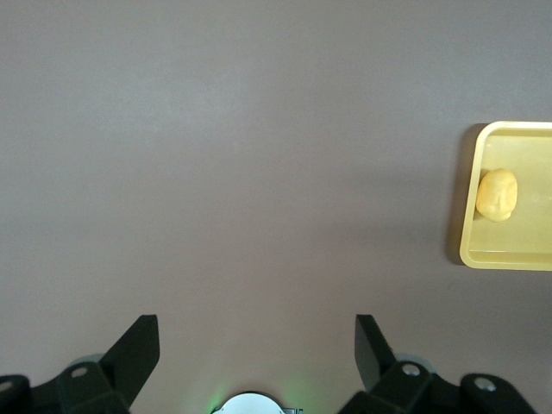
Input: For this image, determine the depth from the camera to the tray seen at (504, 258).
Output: 24.2 inches
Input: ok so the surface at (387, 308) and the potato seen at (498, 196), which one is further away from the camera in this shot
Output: the surface at (387, 308)
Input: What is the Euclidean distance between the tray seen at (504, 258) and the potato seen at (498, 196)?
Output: 5.5 inches
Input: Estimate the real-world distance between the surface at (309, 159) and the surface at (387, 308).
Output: 13.0 inches
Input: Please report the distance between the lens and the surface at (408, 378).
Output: 4.0 inches
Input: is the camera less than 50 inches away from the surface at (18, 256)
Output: yep
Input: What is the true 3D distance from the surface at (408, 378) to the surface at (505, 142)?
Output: 24.4 inches
